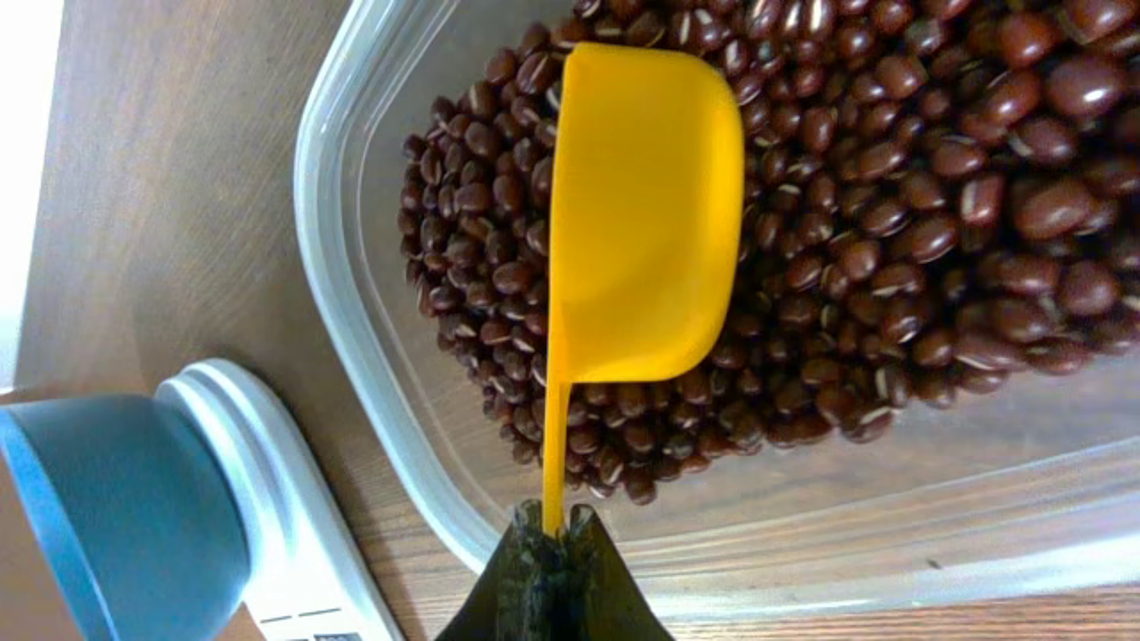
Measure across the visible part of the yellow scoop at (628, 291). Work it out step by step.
Real span ≈ 2.9 cm
Opposite edges: (551, 288), (727, 297)
Span in pixels = √((727 - 551)² + (297 - 288)²) = 176 px
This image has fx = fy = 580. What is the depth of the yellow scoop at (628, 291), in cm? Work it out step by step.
Depth = focal length · real span / span in pixels = 580 · 2.9 / 176 = 9.6 cm
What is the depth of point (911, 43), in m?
0.084
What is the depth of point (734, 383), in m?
0.108
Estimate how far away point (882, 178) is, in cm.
8.9
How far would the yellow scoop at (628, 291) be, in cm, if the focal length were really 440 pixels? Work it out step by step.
Depth = focal length · real span / span in pixels = 440 · 2.9 / 176 = 7.2 cm
